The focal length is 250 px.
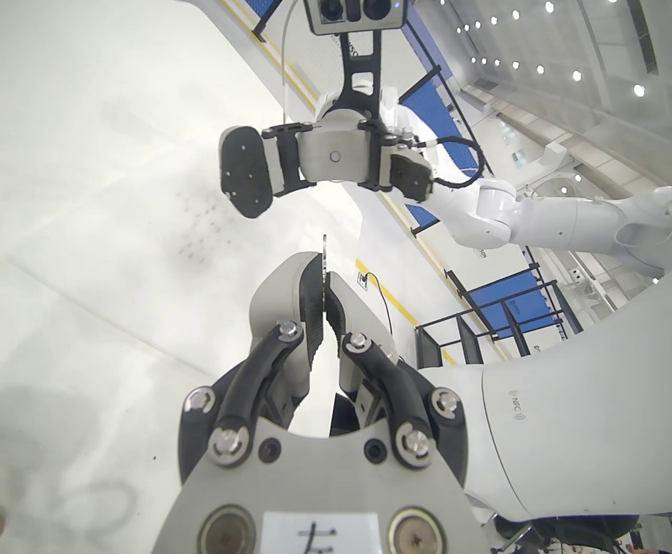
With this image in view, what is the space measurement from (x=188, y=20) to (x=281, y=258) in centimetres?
47.3

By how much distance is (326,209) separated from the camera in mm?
537

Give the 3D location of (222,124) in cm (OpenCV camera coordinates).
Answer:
(-16.1, -23.5, 37.6)

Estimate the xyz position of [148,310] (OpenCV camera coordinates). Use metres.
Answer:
(-0.153, 0.029, 0.210)

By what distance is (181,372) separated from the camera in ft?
0.699

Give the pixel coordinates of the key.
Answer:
[324, 251]

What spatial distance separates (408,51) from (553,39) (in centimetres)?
415.3

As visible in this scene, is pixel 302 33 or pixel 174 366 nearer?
pixel 174 366

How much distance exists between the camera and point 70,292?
0.174 metres

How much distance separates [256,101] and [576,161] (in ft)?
22.083

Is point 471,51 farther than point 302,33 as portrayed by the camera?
Yes

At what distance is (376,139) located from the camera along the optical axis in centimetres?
17.8

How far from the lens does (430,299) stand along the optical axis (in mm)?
3280

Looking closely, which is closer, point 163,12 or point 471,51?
point 163,12

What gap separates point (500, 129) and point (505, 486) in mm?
6823

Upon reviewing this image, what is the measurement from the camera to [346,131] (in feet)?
0.590

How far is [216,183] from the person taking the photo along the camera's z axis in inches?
12.69

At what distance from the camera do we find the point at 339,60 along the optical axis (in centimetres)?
238.0
